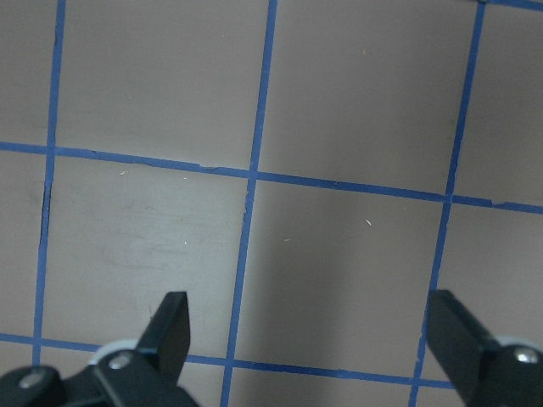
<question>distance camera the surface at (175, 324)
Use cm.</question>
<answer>11.9 cm</answer>
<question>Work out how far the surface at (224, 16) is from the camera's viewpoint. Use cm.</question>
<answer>46.7 cm</answer>
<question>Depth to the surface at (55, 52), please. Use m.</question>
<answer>0.464 m</answer>
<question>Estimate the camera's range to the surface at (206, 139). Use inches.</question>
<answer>18.7 in</answer>
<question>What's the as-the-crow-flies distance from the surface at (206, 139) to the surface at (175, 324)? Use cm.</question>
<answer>37.9 cm</answer>
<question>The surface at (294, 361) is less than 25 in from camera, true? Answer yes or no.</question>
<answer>yes</answer>
